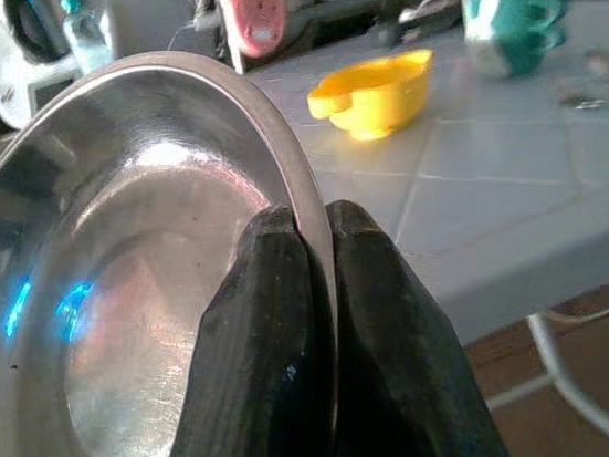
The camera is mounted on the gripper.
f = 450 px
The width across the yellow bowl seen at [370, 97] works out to 0.111 m.
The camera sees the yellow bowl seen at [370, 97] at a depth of 0.392 m.
